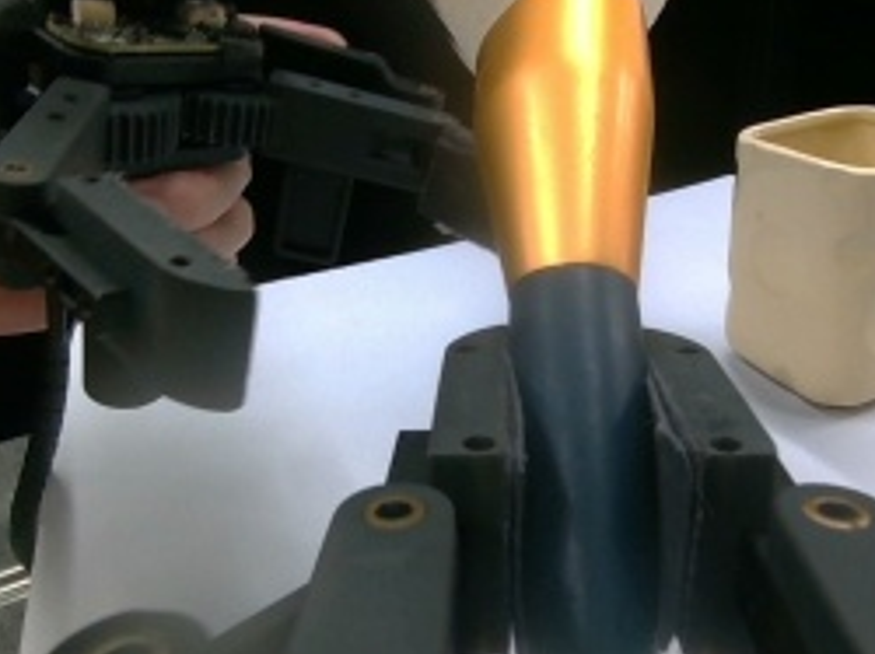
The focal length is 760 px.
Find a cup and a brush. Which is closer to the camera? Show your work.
Cup: pixel (866, 183), depth: about 27.4 cm
Brush: pixel (561, 187), depth: about 8.9 cm
Depths: 8.9 < 27.4
Closer to the camera: brush
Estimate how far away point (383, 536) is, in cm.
6.3
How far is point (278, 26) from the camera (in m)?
0.215
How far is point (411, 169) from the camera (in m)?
0.196
